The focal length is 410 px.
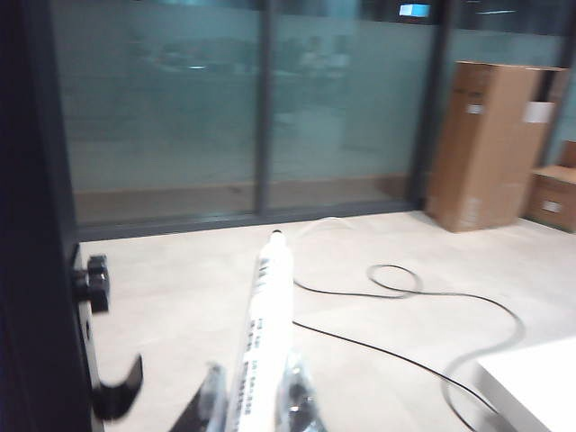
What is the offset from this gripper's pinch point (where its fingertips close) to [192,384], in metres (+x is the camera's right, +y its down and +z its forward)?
(-0.303, 0.489, 1.176)

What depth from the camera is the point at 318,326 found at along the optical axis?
1599 millimetres

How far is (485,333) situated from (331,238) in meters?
0.992

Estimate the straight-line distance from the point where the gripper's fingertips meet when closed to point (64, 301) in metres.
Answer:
0.079

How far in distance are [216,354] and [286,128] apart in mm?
1326

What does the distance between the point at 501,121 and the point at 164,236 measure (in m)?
1.993

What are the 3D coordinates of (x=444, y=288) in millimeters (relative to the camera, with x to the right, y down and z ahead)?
(713, 348, 1938)

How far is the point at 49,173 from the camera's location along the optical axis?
117mm

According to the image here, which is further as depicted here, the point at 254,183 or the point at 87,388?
the point at 254,183

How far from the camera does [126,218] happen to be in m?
2.137

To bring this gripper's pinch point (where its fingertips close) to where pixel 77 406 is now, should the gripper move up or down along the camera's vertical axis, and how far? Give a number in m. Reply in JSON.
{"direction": "down", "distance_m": 0.035}

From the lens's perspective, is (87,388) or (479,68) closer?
(87,388)

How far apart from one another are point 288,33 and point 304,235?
1093 millimetres

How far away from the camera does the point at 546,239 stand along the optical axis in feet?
8.512

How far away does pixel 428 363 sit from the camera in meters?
1.443

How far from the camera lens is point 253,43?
6.689ft

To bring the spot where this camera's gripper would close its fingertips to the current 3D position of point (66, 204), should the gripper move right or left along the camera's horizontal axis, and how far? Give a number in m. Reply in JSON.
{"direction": "left", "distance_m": 0.061}

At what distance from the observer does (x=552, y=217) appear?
2.769 m

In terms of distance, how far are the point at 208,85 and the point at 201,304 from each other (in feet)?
3.510

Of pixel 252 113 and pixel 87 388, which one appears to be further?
pixel 252 113

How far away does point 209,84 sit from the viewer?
2034mm

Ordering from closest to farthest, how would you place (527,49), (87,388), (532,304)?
(87,388), (532,304), (527,49)

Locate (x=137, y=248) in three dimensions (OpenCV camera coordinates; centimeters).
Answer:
(-79.4, 17.4, 209.1)

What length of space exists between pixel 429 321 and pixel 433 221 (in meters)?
1.218

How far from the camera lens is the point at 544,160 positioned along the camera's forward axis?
2.916 m

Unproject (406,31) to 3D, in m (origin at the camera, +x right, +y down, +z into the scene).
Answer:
(0.640, -1.033, 2.325)

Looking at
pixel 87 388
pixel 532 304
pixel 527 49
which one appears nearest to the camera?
pixel 87 388
